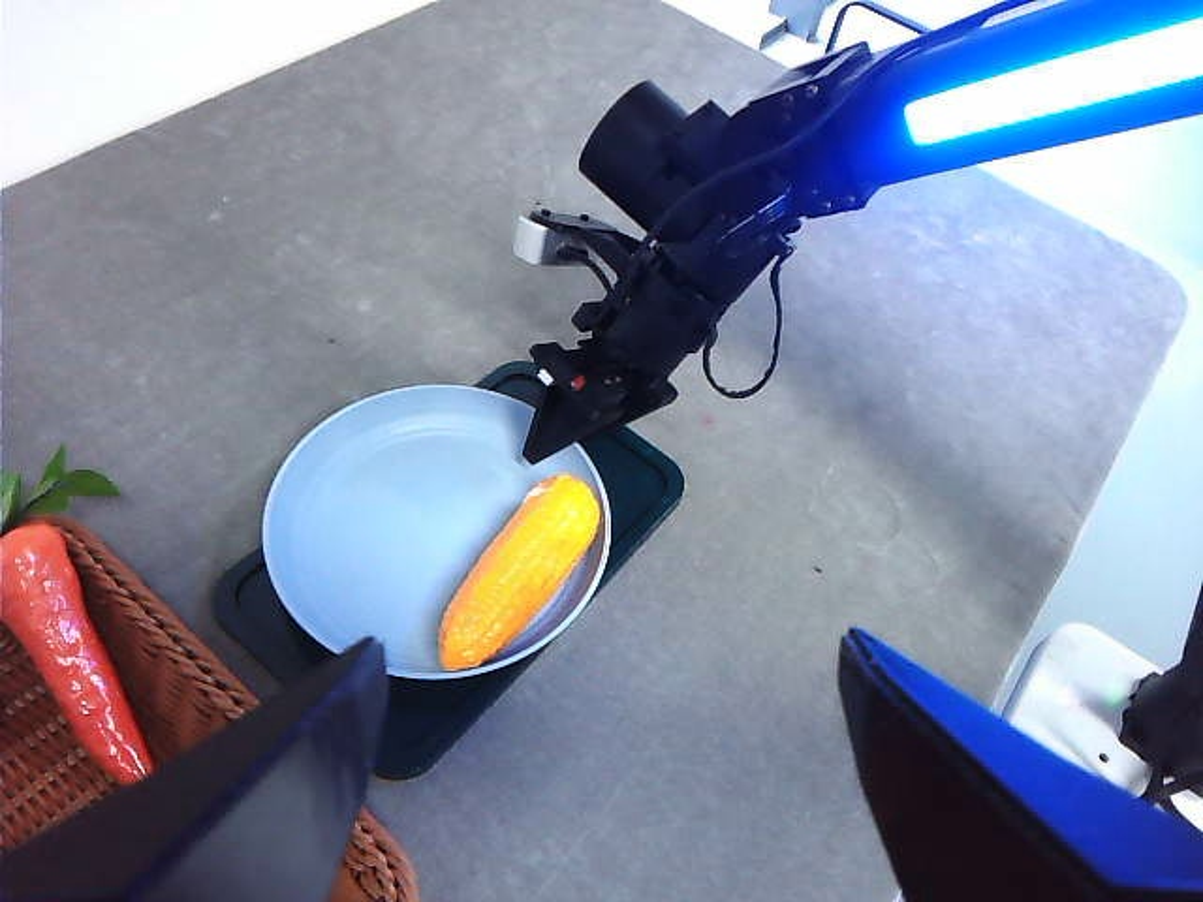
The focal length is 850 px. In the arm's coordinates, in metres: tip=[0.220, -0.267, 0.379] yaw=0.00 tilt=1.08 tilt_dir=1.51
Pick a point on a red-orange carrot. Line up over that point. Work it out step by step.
Red-orange carrot: pixel (66, 639)
Where the gripper would land: below the image
Error right in the image: about -0.236 m
Error up in the image: about 0.143 m
Image right, in the arm's axes = (cos(yaw), sin(yaw)) = (cos(0.00), sin(0.00)) = (1.000, 0.000)
Image up, in the arm's axes = (-sin(yaw), cos(yaw)) = (0.000, 1.000)
Move = error right * image right + error up * image up = -0.236 * (1.000, 0.000) + 0.143 * (0.000, 1.000) = (-0.236, 0.143) m
New position = tip + move = (0.220, -0.267) + (-0.236, 0.143) = (-0.016, -0.124) m
Length of the move = sqrt((-0.236)^2 + 0.143^2) = 0.276 m
Lined up before moving (within 0.02 m)? 0.276 >= 0.02, so no
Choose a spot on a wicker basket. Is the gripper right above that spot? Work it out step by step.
Wicker basket: pixel (170, 698)
Where the gripper would land: below the image
Error right in the image: about -0.191 m
Error up in the image: about 0.127 m
Image right, in the arm's axes = (cos(yaw), sin(yaw)) = (cos(0.00), sin(0.00)) = (1.000, 0.000)
Image up, in the arm's axes = (-sin(yaw), cos(yaw)) = (0.000, 1.000)
Move = error right * image right + error up * image up = -0.191 * (1.000, 0.000) + 0.127 * (0.000, 1.000) = (-0.191, 0.127) m
New position = tip + move = (0.220, -0.267) + (-0.191, 0.127) = (0.029, -0.140) m
Length of the move = sqrt((-0.191)^2 + 0.127^2) = 0.229 m
Lined up (within 0.02 m)? 0.229 >= 0.02, so no
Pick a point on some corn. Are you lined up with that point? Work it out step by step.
Corn: pixel (525, 568)
Where the gripper would land: below the image
Error right in the image: about -0.023 m
Error up in the image: about 0.210 m
Image right, in the arm's axes = (cos(yaw), sin(yaw)) = (cos(0.00), sin(0.00)) = (1.000, 0.000)
Image up, in the arm's axes = (-sin(yaw), cos(yaw)) = (0.000, 1.000)
Move = error right * image right + error up * image up = -0.023 * (1.000, 0.000) + 0.210 * (0.000, 1.000) = (-0.023, 0.210) m
New position = tip + move = (0.220, -0.267) + (-0.023, 0.210) = (0.197, -0.057) m
Length of the move = sqrt((-0.023)^2 + 0.210^2) = 0.211 m
Lined up (within 0.02 m)? 0.211 >= 0.02, so no
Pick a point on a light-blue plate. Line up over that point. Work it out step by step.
Light-blue plate: pixel (376, 506)
Where the gripper would land: below the image
Error right in the image: about -0.120 m
Error up in the image: about 0.270 m
Image right, in the arm's axes = (cos(yaw), sin(yaw)) = (cos(0.00), sin(0.00)) = (1.000, 0.000)
Image up, in the arm's axes = (-sin(yaw), cos(yaw)) = (0.000, 1.000)
Move = error right * image right + error up * image up = -0.120 * (1.000, 0.000) + 0.270 * (0.000, 1.000) = (-0.120, 0.270) m
New position = tip + move = (0.220, -0.267) + (-0.120, 0.270) = (0.100, 0.003) m
Length of the move = sqrt((-0.120)^2 + 0.270^2) = 0.295 m
Lined up before moving (within 0.02 m)? 0.295 >= 0.02, so no
